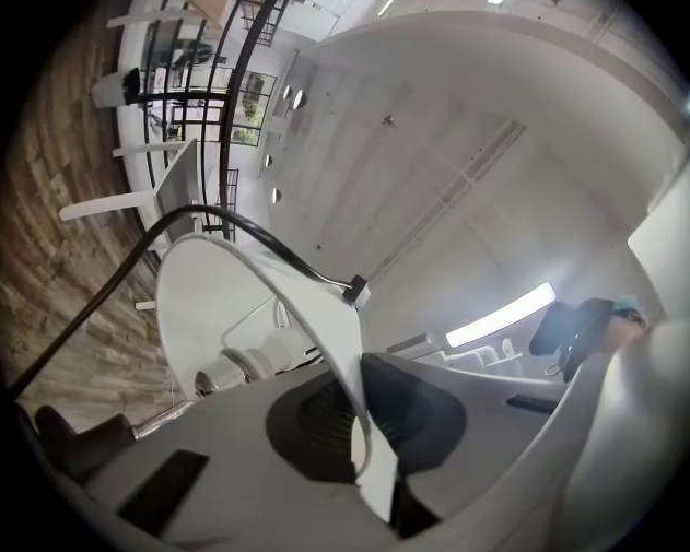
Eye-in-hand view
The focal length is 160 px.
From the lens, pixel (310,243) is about 5.25 m away.
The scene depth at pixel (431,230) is 2.21 m.
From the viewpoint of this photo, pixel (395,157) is 2.51 m away.
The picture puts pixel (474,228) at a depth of 1.71 m.
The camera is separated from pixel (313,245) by 5.12 m.
